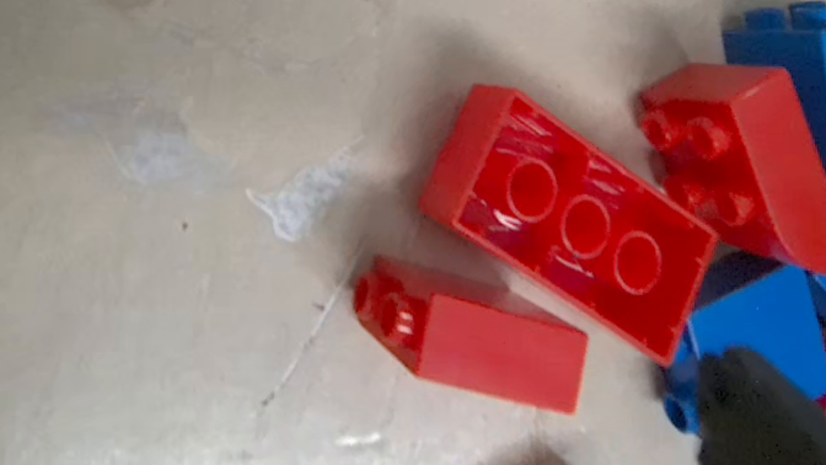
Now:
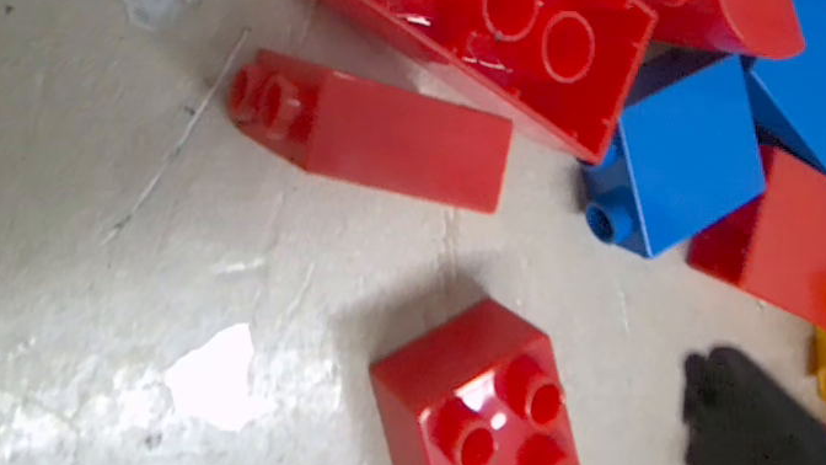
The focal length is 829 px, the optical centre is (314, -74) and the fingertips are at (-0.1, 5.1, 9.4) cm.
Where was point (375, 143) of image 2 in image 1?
[472, 352]
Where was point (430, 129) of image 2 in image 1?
[518, 341]
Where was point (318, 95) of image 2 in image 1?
[427, 310]
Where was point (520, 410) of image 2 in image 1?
out of view
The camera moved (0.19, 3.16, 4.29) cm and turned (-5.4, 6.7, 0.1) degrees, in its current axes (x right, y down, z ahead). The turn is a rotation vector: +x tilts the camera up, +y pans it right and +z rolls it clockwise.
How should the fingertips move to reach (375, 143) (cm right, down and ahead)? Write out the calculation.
In image 1: (472, 352)
Lens distortion: small, but non-square pixels can throw off triangulation
Depth by eye ~ 13.3 cm
Right of the camera ~ 1.0 cm
Down from the camera ~ 3.3 cm
Offset = (right, down, depth) - fingertips = (1.0, 3.3, 13.3) - (-0.1, 5.1, 9.4) = (1.1, -1.8, 3.9) cm
Between the fingers? no
